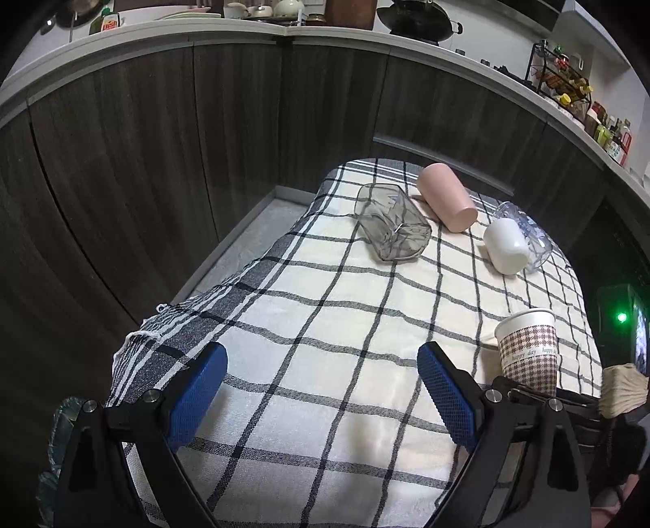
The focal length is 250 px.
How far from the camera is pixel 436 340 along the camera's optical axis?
0.756ft

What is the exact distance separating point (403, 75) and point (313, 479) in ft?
3.156

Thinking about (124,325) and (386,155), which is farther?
(386,155)

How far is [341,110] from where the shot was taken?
76.4 cm

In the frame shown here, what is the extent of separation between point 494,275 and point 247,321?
33.9 centimetres

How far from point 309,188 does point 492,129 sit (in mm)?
805

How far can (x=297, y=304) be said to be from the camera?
0.774 feet

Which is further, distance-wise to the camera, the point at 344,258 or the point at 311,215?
the point at 311,215

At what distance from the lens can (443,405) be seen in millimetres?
80

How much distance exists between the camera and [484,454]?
0.139ft

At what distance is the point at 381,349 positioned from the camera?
0.720ft

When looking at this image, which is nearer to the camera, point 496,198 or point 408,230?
point 408,230

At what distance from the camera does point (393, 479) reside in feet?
0.462

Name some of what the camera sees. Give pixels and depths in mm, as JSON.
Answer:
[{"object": "cup", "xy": [527, 351], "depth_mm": 165}]

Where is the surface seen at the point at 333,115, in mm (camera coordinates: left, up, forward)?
(-41, 593, 788)

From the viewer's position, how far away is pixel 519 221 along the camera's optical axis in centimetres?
31.8

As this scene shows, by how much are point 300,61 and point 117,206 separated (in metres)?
0.769

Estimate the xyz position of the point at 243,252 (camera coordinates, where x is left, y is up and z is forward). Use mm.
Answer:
(304, 90, 932)
